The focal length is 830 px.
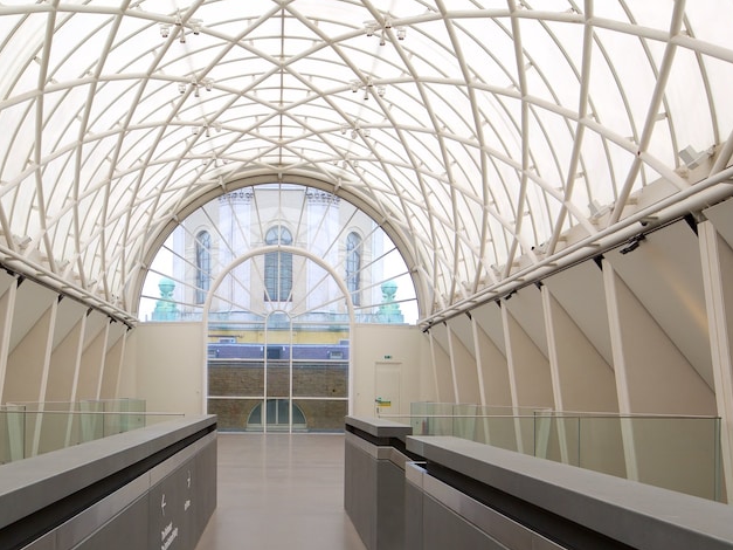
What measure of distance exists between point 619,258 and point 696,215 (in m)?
5.74

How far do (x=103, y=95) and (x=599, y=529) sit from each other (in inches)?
1543

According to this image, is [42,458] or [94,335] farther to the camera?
[94,335]

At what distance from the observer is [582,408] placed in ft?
118

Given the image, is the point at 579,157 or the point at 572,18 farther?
the point at 579,157

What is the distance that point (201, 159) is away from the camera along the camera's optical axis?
55.6 m

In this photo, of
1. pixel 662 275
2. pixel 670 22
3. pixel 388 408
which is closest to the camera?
pixel 670 22

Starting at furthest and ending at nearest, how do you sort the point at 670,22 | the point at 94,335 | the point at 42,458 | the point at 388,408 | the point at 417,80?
the point at 388,408 → the point at 94,335 → the point at 417,80 → the point at 670,22 → the point at 42,458

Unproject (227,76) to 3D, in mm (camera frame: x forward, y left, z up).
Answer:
(45320, 7685, 10951)

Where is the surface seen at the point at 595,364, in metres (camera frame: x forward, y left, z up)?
(35.69, -9.41, -3.69)

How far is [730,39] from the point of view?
21731mm

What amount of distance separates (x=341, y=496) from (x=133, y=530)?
18.4 m

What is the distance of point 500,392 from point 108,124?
26.7 m

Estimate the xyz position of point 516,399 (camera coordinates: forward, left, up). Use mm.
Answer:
(42746, -7404, -6208)

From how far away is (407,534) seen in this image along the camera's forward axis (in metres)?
12.1

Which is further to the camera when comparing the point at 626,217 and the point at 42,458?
the point at 626,217

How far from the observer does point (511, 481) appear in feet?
21.5

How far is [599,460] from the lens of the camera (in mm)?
14869

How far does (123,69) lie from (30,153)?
627 cm

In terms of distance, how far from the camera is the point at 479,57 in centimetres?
3695

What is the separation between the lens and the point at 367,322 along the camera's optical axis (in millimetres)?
66098

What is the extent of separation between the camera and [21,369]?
40903 millimetres

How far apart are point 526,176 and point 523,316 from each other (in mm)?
9753
